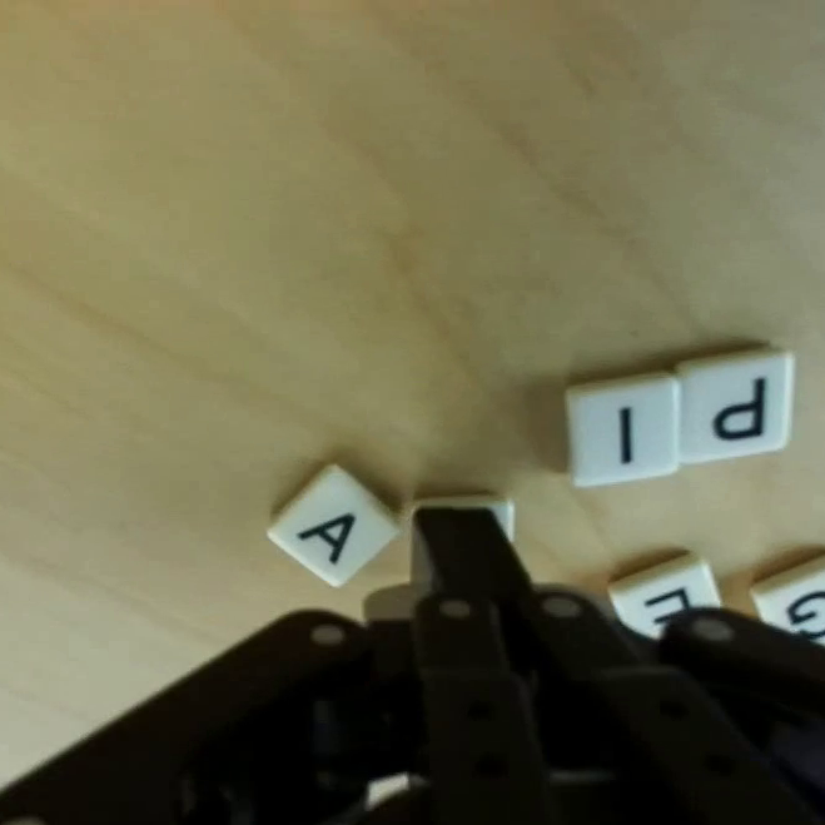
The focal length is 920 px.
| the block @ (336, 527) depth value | 7 inches |
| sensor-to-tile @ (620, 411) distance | 6 inches |
